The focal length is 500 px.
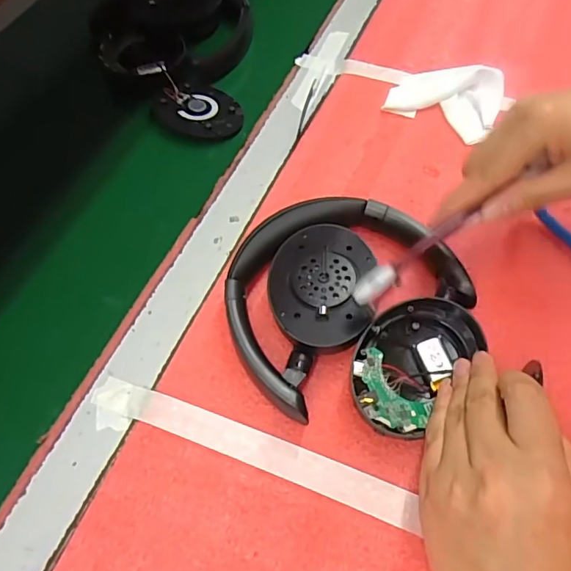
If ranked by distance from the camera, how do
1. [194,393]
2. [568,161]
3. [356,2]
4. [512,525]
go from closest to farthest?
[512,525] < [568,161] < [194,393] < [356,2]

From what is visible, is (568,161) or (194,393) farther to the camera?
(194,393)

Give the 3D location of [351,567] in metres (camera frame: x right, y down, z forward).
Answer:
(0.035, 0.147, 0.266)

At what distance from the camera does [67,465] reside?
12.01 inches

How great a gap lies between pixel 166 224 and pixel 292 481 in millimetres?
213

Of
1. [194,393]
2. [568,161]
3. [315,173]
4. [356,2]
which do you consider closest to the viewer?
[568,161]

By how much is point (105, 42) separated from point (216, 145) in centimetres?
16.8

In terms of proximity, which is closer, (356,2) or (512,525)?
(512,525)

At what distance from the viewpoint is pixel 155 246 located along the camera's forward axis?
0.38 metres

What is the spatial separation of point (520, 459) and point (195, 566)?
17.3 centimetres

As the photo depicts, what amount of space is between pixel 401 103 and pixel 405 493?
312 millimetres

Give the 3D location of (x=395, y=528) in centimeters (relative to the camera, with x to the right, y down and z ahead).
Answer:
(6.0, 13.1, 27.4)

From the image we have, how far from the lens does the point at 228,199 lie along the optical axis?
1.307 ft

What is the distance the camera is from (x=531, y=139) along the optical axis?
0.880ft

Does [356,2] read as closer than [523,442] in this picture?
No

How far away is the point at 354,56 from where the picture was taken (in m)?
0.47

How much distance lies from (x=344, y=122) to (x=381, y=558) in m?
0.32

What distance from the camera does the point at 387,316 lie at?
0.31 meters

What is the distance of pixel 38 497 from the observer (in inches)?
11.72

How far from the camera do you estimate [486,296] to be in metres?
0.34

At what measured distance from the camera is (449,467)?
0.23m

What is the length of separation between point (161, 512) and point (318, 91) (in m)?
0.36

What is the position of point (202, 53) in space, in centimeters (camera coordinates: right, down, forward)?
(-7.7, -21.8, 46.3)
